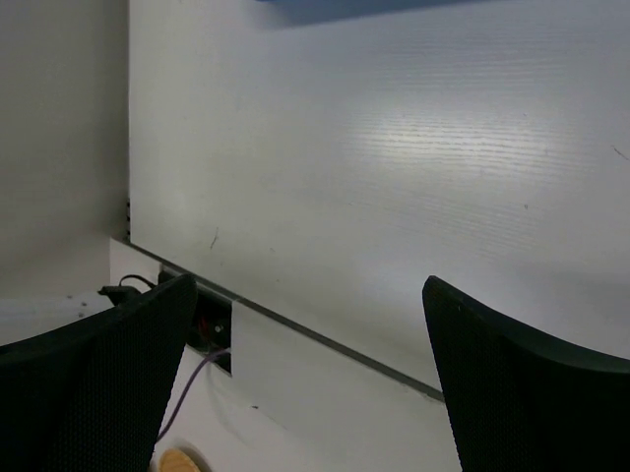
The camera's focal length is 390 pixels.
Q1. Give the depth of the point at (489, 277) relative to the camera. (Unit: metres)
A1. 0.345 metres

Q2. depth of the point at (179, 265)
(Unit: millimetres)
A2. 659 millimetres

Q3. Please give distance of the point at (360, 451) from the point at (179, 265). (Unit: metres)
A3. 0.410 metres

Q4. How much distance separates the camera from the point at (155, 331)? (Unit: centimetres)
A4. 11.3 centimetres

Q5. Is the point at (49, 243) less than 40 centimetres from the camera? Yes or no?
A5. No

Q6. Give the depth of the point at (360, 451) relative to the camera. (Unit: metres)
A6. 0.454 metres

